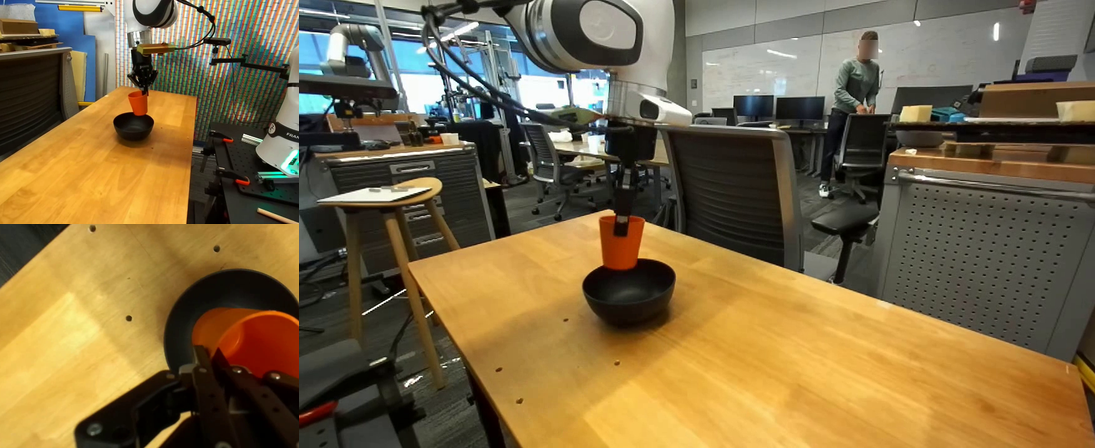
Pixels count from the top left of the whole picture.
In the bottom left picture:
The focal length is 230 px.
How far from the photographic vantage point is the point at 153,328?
350 mm

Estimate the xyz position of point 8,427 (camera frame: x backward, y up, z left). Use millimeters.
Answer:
(-408, -157, 239)

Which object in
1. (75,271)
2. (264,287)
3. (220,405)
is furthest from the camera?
(75,271)

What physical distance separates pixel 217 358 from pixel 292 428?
7.5 cm

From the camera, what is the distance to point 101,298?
0.351m

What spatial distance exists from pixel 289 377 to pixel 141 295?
0.846ft

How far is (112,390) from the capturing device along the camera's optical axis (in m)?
0.376

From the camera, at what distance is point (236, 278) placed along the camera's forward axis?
0.913 feet

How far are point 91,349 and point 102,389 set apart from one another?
0.225 feet

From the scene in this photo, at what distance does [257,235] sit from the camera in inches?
12.20

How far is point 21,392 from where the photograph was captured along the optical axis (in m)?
0.394

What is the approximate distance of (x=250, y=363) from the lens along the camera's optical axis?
230 millimetres

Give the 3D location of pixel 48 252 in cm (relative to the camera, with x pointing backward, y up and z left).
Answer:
(-34.7, 12.2, 14.6)

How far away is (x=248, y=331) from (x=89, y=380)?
0.256 meters

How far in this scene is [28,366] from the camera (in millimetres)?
384

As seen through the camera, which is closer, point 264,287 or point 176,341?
point 264,287

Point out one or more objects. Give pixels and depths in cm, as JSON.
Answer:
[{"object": "black bowl", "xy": [231, 290], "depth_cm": 30.1}]

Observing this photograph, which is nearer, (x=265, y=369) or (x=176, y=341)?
(x=265, y=369)
